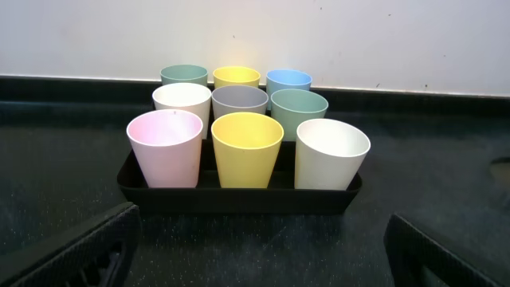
The width of the pink cup is 6.6 centimetres.
The direct distance between the black tray at (239, 198) and the pink cup at (166, 147) works out to 9.1 centimetres.
